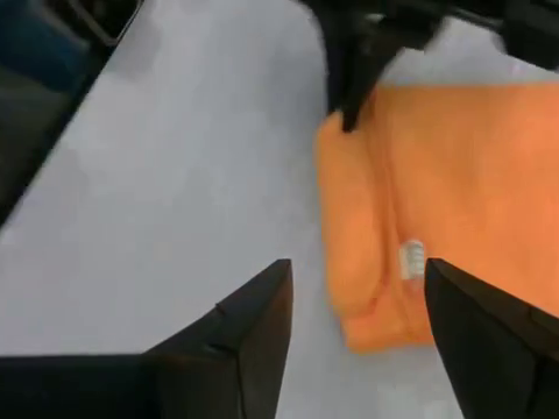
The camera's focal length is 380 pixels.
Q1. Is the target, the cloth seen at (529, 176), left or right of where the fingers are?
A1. right

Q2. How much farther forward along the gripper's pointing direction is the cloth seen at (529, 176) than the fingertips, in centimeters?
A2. 12.4 centimeters

